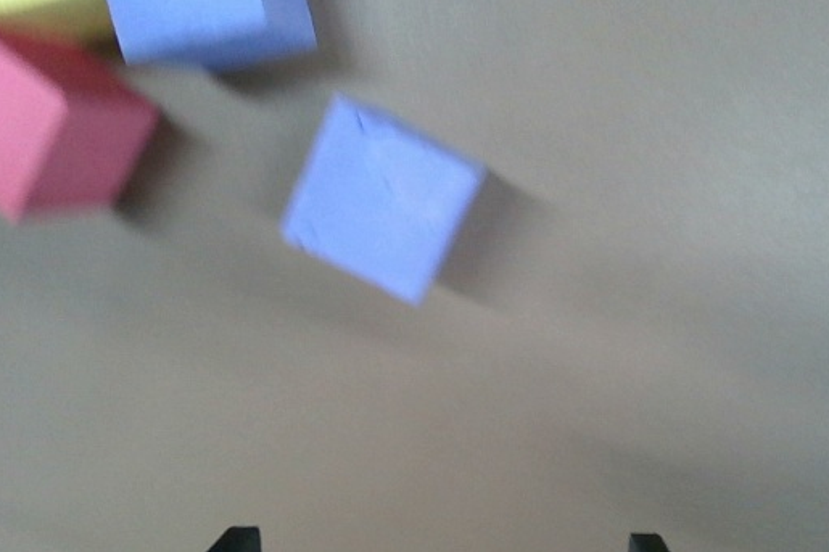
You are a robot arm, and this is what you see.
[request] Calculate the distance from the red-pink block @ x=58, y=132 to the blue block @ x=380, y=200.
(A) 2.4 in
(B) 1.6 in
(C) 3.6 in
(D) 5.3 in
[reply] (D) 5.3 in
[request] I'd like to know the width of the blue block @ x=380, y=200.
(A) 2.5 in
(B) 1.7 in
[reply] (A) 2.5 in
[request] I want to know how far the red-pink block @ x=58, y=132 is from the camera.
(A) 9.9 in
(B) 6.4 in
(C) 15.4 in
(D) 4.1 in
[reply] (A) 9.9 in
